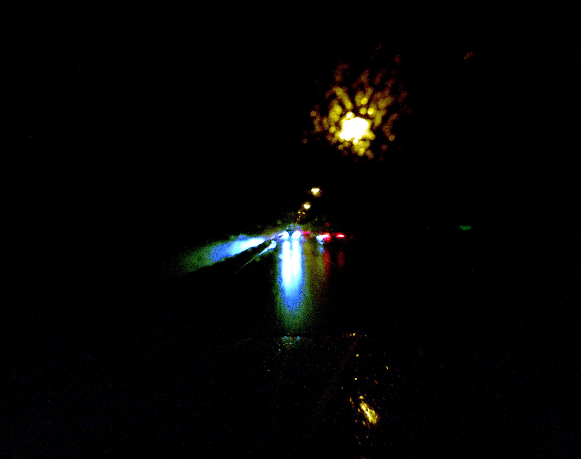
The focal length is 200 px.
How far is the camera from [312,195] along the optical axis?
20.9 metres

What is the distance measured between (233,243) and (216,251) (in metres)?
2.42

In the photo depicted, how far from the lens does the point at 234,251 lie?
465 inches

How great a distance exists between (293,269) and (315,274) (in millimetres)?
1222

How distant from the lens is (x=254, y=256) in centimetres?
1230

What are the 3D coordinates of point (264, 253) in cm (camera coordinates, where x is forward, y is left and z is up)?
(1484, 196, -159)

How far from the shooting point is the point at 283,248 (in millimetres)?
18597

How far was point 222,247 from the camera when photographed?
10.1m

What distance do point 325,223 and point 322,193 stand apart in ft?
79.0

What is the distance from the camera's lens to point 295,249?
54.8ft

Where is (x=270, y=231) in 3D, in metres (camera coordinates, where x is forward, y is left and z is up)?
(31.87, 3.30, -0.01)

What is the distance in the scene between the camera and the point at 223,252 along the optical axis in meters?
9.97

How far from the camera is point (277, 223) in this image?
1867 inches

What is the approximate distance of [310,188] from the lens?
57.1 feet

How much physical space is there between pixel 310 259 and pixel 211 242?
16.6ft

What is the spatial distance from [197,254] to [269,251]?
8628mm

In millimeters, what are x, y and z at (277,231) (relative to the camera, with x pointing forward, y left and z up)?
(46343, 3156, 49)
